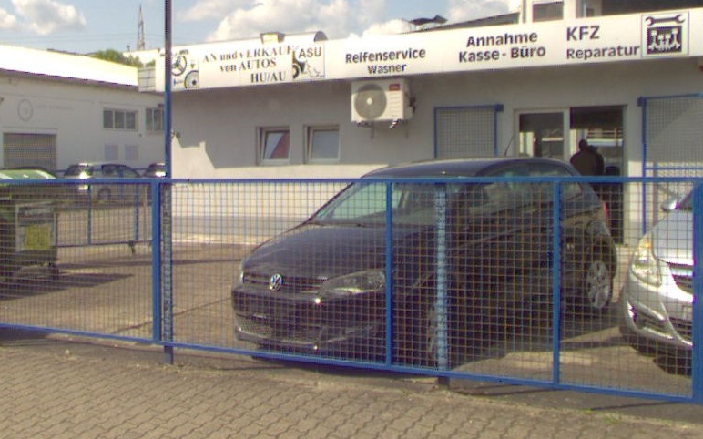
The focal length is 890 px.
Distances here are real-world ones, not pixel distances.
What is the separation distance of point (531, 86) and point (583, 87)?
2.45ft

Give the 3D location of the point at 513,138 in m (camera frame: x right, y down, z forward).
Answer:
(2.47, -1.23, 14.70)

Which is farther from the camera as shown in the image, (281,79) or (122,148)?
(122,148)

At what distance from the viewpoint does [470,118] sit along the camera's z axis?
14904mm

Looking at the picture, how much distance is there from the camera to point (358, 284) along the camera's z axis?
6.24m

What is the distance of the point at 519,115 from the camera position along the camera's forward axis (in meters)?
14.8

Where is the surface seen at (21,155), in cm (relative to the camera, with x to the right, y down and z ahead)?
(-1154, -215, 2988)

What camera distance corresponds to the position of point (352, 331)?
6.29m

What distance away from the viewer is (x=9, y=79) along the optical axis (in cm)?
2908

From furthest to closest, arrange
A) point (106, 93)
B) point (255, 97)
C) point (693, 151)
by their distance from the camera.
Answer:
point (106, 93) → point (255, 97) → point (693, 151)

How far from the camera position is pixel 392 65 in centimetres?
1455

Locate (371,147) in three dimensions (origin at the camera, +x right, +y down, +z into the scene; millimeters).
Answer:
(303, -1194, 15553)

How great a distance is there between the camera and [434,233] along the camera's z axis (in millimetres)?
5685

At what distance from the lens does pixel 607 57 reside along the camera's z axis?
529 inches

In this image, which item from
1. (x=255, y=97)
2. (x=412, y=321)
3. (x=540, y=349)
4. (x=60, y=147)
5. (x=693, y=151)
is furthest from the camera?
(x=60, y=147)

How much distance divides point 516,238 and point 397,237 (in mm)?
690

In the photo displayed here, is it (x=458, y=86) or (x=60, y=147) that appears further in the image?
(x=60, y=147)

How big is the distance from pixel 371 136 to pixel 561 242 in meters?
10.5

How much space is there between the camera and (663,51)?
13.1 meters

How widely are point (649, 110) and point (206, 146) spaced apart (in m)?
7.49

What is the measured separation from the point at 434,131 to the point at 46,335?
29.4 feet

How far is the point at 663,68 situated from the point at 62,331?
32.6 feet

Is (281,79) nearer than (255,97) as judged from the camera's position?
Yes
